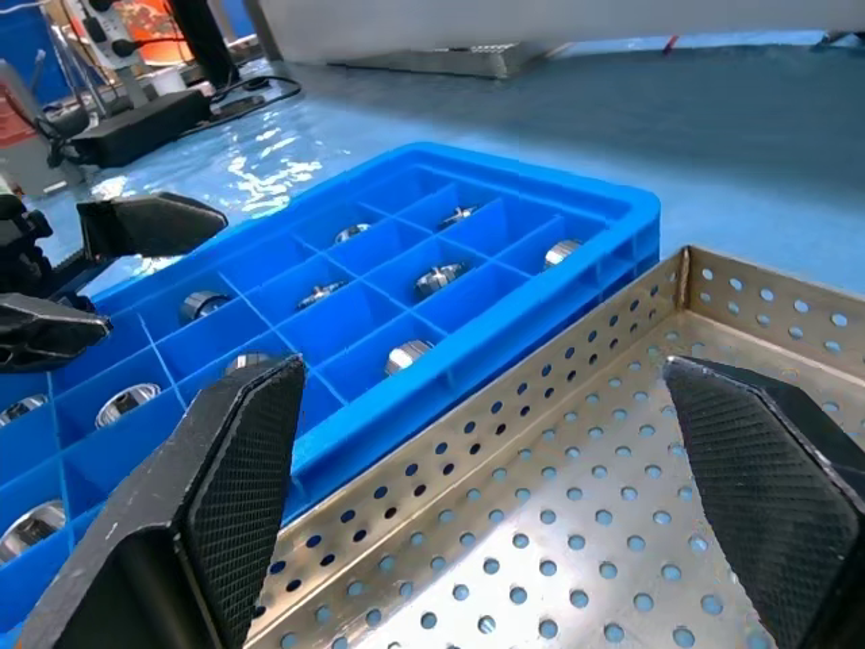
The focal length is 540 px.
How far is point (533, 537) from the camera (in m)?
0.205
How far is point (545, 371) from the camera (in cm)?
23.6
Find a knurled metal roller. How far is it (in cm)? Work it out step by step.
Position in the image: (439, 276)
Opposite edges: (415, 292), (460, 262)
Size in the image = √((460 − 415)² + (292 − 262)²) = 54 px
Physical size ≈ 3.1 cm
Depth = focal length × physical size ÷ size in the image = 540 × 3.1 ÷ 54 = 31.0 cm
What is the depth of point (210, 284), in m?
0.355
